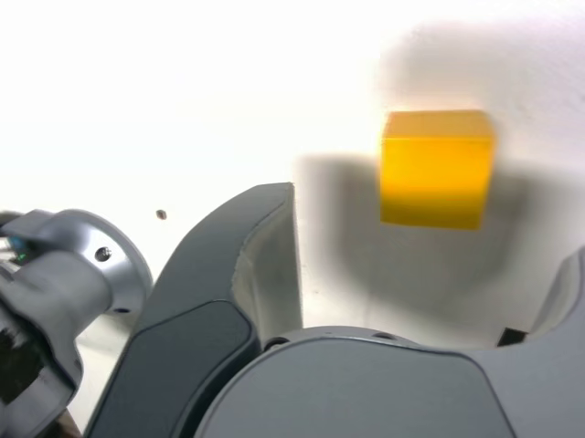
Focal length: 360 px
Does the width of the yellow cube at x=437, y=152 exceed 2 in? No.
